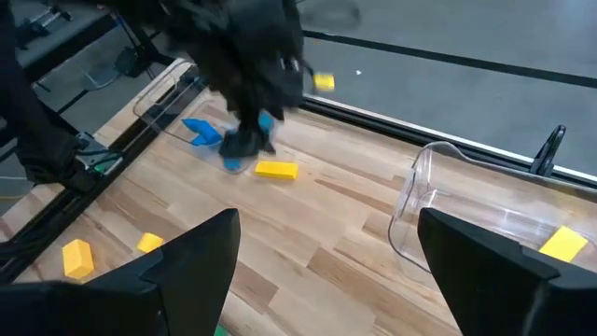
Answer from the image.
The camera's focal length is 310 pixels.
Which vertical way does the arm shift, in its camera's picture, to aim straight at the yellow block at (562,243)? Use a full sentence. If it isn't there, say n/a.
In the camera picture, the jaws need to travel toward the yellow block at (562,243) by going down.
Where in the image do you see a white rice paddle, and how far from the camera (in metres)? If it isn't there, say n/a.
n/a
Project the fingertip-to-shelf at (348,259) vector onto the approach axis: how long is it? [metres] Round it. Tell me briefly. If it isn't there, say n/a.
n/a
